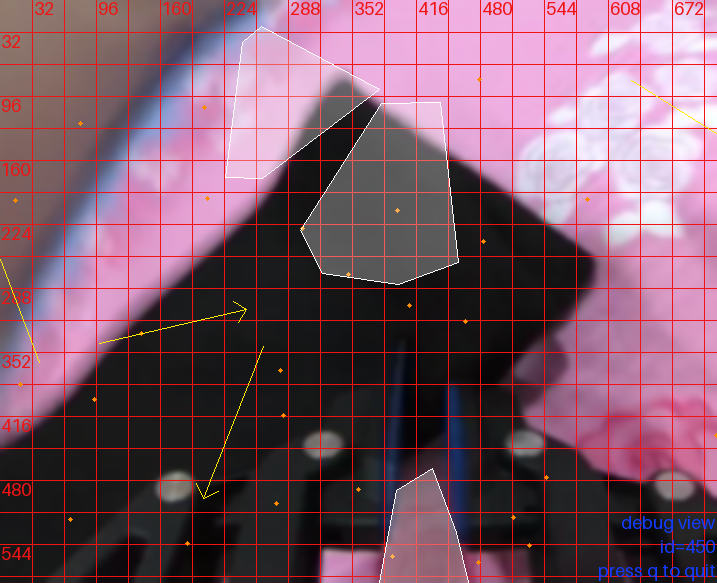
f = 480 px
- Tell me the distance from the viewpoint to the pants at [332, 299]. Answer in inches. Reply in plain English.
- Along the camera's viewing axis, the pants at [332, 299] are 6.7 inches out.
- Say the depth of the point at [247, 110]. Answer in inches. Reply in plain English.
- The depth of the point at [247, 110] is 12.3 inches.
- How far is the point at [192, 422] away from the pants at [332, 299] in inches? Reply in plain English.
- The vector from the point at [192, 422] to the pants at [332, 299] has a length of 3.8 inches.
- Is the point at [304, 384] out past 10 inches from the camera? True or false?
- False
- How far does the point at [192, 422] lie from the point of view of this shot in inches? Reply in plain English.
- The camera depth at the point at [192, 422] is 8.2 inches.
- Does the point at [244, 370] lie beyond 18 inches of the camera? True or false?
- False
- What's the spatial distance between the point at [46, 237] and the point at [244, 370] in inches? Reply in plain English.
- The distance of the point at [46, 237] from the point at [244, 370] is about 18.6 inches.
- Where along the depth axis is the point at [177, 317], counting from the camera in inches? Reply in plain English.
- The point at [177, 317] sits 9.5 inches from the camera.
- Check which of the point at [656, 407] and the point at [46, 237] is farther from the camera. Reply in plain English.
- Of the point at [656, 407] and the point at [46, 237], the one sitting further away is the point at [46, 237].
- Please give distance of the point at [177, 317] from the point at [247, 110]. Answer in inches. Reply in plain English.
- The direct distance between the point at [177, 317] and the point at [247, 110] works out to 6.2 inches.
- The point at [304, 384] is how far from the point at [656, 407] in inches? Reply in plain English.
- The point at [656, 407] and the point at [304, 384] sit about 4.6 inches from each other.
